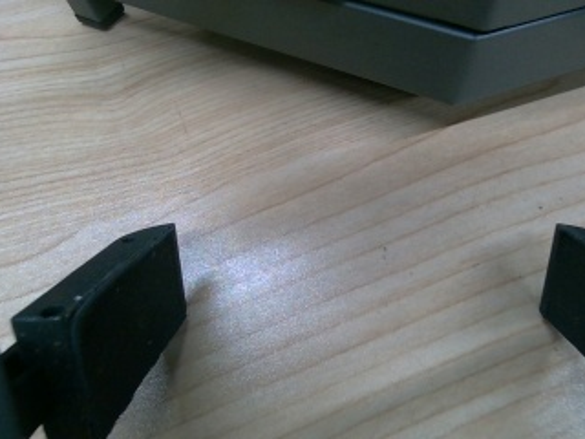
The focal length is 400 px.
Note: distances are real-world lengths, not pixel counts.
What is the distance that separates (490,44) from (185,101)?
0.093m

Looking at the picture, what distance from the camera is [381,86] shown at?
0.131 meters

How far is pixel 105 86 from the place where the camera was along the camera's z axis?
0.454ft

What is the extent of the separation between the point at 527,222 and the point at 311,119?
7.1 centimetres

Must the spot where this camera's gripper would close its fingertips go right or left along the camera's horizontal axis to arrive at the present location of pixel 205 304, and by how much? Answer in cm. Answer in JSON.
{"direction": "left", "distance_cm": 4.0}

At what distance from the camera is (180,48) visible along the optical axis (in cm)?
14.5

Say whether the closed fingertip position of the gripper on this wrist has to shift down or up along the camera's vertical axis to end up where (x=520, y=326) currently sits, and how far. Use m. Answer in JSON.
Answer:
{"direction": "down", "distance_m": 0.019}

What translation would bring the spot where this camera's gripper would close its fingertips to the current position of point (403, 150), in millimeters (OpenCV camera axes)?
(15, -28, 6)

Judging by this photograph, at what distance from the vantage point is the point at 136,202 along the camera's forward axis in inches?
4.61

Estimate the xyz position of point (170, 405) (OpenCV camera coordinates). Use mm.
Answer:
(-27, 42, 92)

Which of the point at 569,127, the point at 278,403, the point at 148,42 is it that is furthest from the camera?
the point at 148,42

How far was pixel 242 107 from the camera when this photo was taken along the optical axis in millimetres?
131

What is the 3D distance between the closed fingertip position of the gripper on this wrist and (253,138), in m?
0.047

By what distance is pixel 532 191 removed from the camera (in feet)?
0.359

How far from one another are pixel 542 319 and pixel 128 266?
9.4 centimetres

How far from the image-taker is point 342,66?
0.109 m

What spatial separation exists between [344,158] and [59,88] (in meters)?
0.100

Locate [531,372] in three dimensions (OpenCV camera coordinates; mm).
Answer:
(56, 36, 88)

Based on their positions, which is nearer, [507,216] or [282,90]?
[507,216]

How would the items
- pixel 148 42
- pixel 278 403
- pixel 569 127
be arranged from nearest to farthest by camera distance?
pixel 278 403
pixel 569 127
pixel 148 42

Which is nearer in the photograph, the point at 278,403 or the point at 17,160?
the point at 278,403

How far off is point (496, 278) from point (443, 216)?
0.070 ft

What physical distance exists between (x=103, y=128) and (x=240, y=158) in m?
0.046

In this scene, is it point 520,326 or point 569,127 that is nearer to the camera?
point 520,326

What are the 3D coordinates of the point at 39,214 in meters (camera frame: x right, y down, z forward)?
(-0.071, -0.001, 0.117)

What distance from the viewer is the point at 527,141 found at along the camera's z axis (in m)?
0.117

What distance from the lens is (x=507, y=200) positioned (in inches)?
4.29
